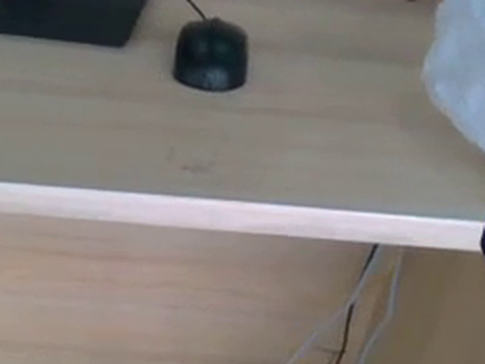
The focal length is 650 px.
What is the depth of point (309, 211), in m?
0.34
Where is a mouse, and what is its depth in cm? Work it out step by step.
Position in the image: (213, 52)
Endpoints: (175, 54), (247, 54)
Apparent size = 247 - 175 = 72 px
Physical size ≈ 5.1 cm
Depth = focal length * physical size / apparent size = 650 * 5.1 / 72 = 46.0 cm
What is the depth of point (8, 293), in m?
1.02
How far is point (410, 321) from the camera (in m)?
0.86
